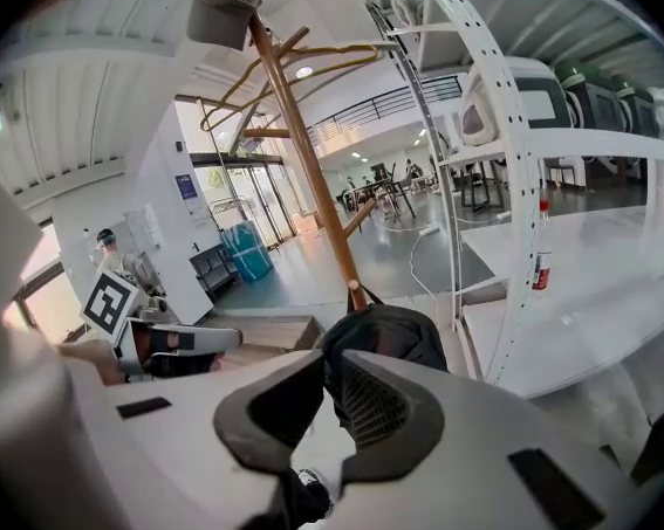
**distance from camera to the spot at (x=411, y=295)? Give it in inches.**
Approximately 41.8 inches.

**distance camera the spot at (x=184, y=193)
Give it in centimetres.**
Approximately 239.7 centimetres.

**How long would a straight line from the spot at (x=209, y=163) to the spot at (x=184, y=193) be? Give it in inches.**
Approximately 49.7 inches.

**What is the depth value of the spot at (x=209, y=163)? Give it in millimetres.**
Approximately 3126 millimetres.

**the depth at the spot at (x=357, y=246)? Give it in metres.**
Approximately 2.406 metres.

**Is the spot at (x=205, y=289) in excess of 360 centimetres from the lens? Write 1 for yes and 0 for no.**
0

